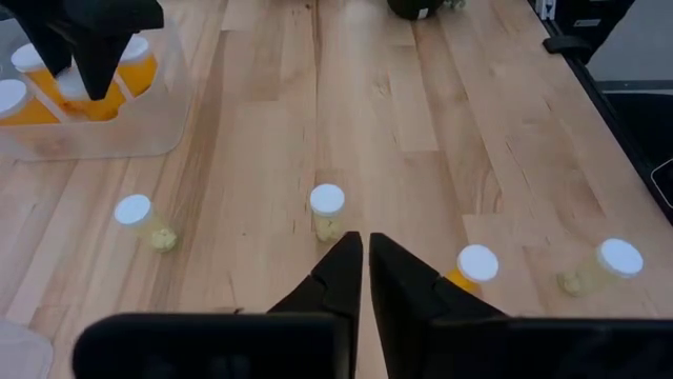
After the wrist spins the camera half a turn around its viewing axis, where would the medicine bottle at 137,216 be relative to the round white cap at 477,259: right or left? Right
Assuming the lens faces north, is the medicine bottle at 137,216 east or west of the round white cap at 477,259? West
